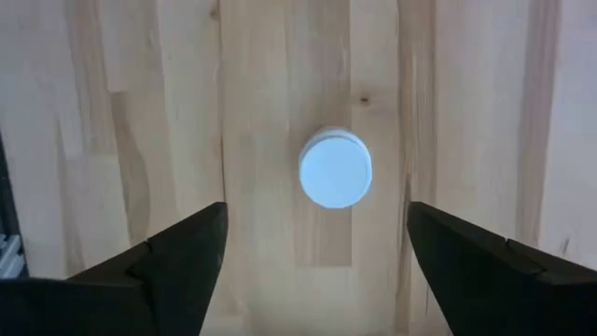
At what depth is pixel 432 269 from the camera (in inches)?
3.67

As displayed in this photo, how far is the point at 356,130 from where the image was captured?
21.0 centimetres

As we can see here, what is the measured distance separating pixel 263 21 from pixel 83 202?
199 millimetres

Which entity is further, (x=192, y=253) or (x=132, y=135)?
(x=132, y=135)

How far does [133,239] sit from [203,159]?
91 millimetres

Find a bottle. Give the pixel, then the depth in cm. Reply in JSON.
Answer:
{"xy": [335, 168], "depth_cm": 14.7}

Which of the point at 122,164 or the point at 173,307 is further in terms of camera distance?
the point at 122,164

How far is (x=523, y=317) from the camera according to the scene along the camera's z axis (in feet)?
0.204

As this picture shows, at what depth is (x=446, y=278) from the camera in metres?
0.087

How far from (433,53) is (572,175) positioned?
125 millimetres

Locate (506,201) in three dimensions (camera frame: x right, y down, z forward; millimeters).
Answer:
(146, 23, 208)

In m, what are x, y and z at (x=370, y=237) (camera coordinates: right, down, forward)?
(0.055, 0.051, 0.222)

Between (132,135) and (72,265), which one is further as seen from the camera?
(72,265)

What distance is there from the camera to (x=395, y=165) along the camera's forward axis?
0.212 m

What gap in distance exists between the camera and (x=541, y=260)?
6.6 centimetres

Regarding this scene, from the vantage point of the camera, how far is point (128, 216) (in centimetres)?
23.9

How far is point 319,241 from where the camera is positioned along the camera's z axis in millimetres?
227

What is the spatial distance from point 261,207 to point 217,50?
11.6 cm
